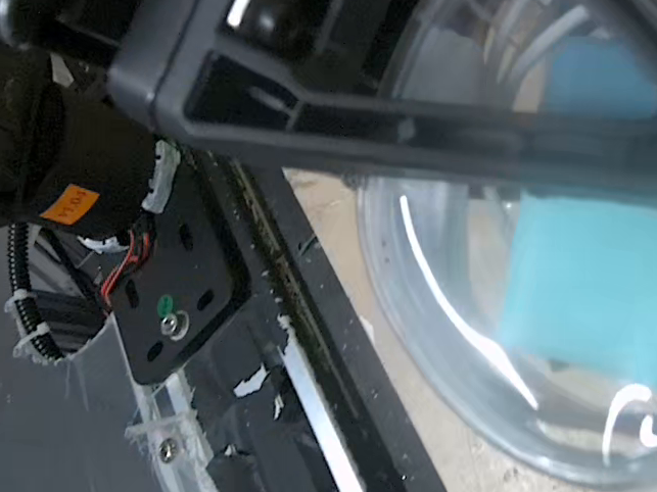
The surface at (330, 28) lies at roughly 9.9 centimeters from the camera.
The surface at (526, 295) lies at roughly 9.9 centimeters from the camera.
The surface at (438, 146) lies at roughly 9.4 centimeters from the camera.
